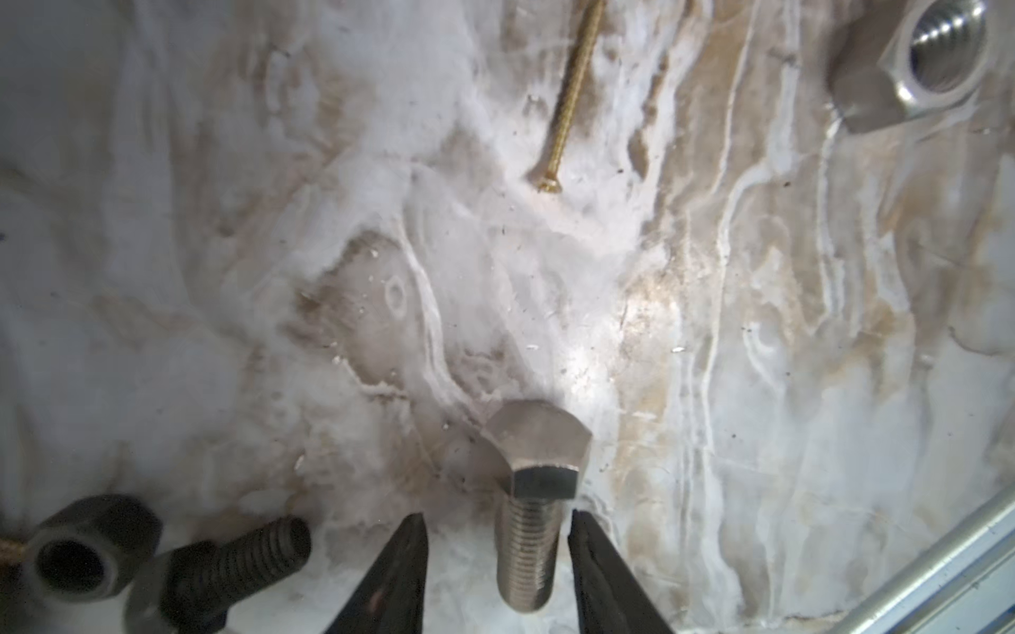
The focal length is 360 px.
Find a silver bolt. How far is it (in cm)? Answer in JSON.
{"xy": [541, 441], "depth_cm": 8.1}
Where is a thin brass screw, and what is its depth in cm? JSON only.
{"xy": [572, 98], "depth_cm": 7.9}
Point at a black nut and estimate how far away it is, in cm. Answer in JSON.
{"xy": [90, 547], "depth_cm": 8.6}
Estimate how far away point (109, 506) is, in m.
0.09
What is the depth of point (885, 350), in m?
0.10
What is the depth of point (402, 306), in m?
0.09
